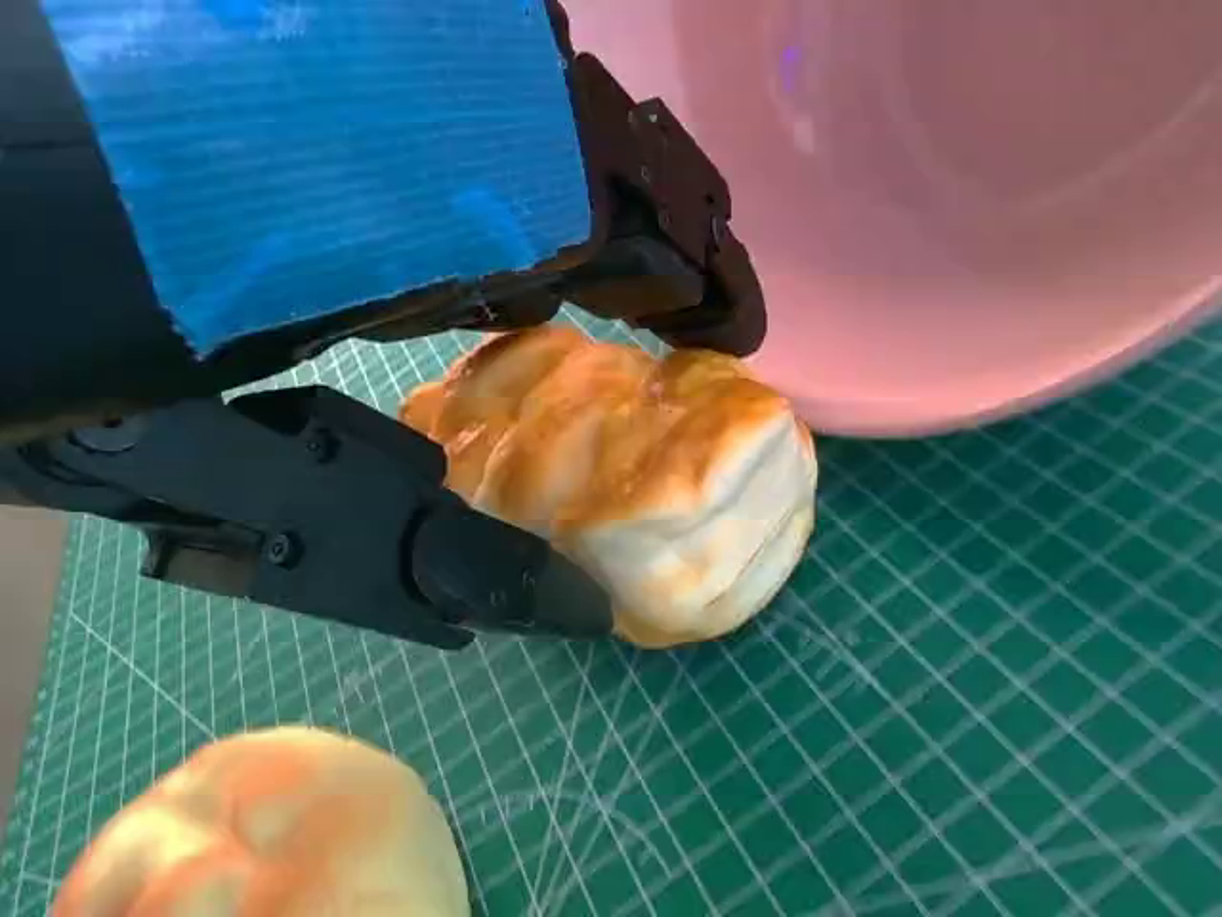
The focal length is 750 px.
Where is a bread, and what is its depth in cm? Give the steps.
Location: (277, 822)
Edge pixels: (109, 822), (445, 822)
Size in the image = 445 - 109 = 336 px
Physical size ≈ 6.0 cm
Distance from the camera = focal length × physical size / size in the image = 750 × 6.0 / 336 = 13.4 cm
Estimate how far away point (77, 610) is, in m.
0.27
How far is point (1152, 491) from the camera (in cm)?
14.6
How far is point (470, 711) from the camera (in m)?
0.18
